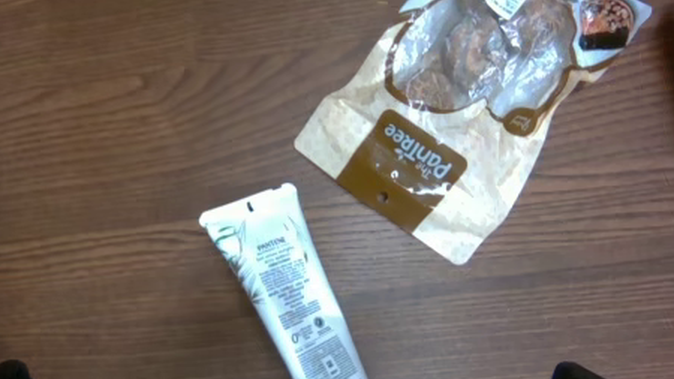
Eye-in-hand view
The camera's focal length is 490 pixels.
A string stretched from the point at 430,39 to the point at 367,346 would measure 23 cm.
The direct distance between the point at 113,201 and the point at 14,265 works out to 10 cm.
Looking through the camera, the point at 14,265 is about 36 cm away.
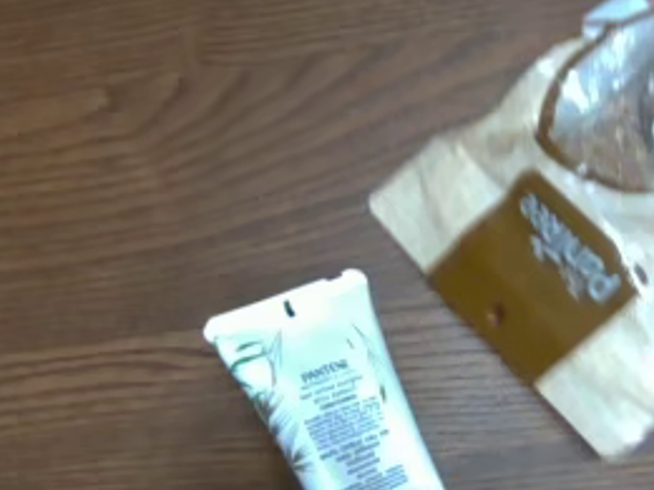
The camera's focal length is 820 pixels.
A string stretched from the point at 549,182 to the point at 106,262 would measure 21 cm.
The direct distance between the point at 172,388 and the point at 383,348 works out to 10 cm.
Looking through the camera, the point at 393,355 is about 37 cm away.
